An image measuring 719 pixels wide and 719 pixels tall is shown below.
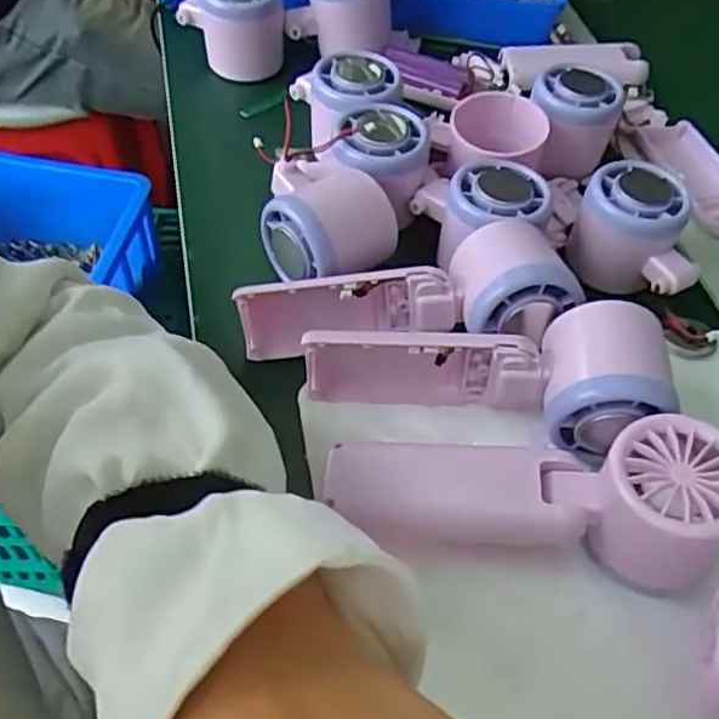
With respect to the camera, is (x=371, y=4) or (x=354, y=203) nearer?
(x=354, y=203)

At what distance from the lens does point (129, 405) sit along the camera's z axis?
23.3 cm

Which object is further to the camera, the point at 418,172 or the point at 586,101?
the point at 586,101

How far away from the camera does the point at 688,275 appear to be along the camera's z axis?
1.283 feet

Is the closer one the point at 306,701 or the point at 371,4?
the point at 306,701

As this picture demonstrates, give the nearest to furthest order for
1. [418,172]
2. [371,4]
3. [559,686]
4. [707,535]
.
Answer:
[707,535] < [559,686] < [418,172] < [371,4]

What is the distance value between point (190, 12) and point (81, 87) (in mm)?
436

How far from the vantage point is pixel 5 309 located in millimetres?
274

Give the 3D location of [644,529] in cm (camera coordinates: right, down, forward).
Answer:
(10.6, 6.3, 26.0)

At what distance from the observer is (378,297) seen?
35.3cm

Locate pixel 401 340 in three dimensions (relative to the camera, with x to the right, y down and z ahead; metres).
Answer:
(0.019, -0.008, 0.314)

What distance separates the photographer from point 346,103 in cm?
42.5

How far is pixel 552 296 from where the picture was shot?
13.17 inches

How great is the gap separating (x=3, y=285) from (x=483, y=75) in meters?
0.354

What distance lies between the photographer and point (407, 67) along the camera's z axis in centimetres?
50.9

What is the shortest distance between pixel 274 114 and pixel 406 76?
0.095 metres

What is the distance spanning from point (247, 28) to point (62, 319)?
0.295 meters

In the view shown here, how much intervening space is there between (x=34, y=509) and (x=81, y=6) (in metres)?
0.761

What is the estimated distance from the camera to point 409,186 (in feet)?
1.313

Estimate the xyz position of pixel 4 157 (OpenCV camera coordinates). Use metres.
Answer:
(-0.381, -0.216, 0.784)

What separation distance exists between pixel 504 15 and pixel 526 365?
1.098 ft

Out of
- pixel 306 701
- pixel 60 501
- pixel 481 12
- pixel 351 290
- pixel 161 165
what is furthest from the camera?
pixel 161 165

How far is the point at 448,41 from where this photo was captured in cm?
55.9
